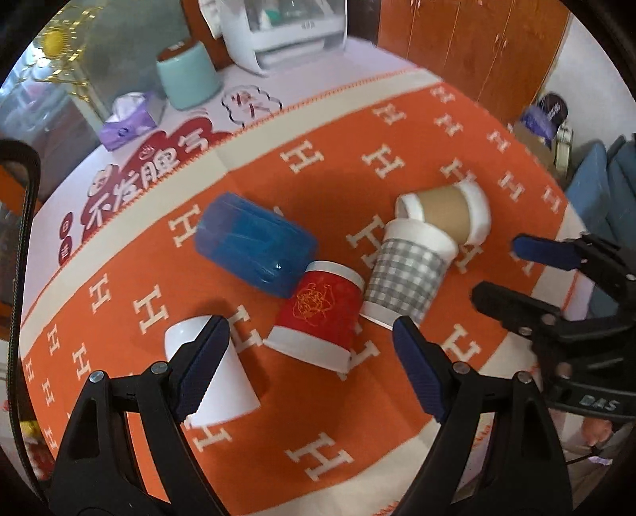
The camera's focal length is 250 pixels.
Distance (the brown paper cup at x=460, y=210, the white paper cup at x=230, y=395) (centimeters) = 26.6
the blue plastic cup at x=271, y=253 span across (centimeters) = 6.9
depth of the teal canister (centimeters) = 33.6
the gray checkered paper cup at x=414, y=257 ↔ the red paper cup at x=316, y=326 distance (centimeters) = 9.5
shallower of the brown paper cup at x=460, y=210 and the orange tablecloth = brown paper cup
